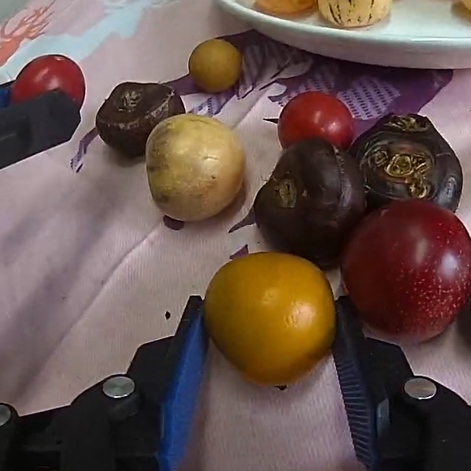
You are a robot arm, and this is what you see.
> How far is the orange at (267, 302) from me, looking through this camera?
around 0.102 metres
> What gripper opening do I need for the orange at (267, 302)?
around 0.035 metres
